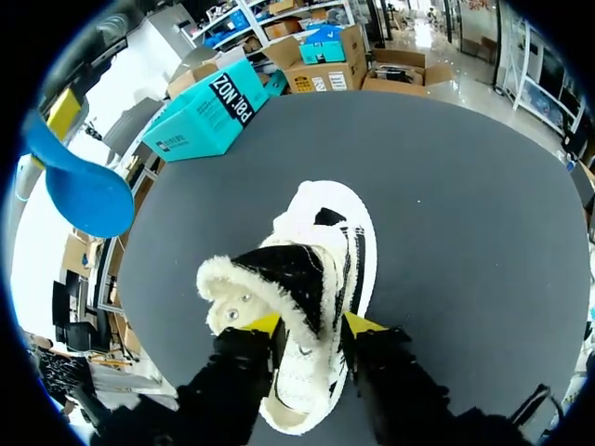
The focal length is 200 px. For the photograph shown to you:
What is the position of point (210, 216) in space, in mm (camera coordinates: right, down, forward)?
(-172, -34, 306)

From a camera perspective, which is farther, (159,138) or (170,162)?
(170,162)

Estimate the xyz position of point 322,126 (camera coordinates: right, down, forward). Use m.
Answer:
(0.021, -0.196, 0.309)

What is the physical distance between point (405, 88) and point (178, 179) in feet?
4.666

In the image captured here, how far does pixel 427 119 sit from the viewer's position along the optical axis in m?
0.252

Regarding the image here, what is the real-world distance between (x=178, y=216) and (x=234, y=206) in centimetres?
16.5

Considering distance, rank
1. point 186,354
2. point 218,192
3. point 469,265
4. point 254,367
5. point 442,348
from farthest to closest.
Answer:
1. point 218,192
2. point 186,354
3. point 469,265
4. point 442,348
5. point 254,367

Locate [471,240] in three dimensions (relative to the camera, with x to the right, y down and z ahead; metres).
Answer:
(0.188, 0.004, 0.170)

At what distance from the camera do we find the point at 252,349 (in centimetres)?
7.6

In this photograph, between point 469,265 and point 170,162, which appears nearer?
point 469,265

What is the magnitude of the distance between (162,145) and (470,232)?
68.7 centimetres

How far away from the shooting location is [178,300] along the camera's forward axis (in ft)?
0.864

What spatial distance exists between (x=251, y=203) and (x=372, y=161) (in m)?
0.188

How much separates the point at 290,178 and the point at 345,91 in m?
0.272

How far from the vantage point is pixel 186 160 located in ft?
1.448

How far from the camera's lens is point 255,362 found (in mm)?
69

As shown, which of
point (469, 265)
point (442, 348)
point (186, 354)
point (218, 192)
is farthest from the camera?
point (218, 192)

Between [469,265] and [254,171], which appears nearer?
[469,265]

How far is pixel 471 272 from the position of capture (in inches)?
6.22

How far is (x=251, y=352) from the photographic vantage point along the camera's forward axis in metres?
0.074

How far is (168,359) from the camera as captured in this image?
0.750 feet

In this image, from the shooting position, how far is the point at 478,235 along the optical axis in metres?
0.168

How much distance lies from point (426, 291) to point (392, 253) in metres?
0.056
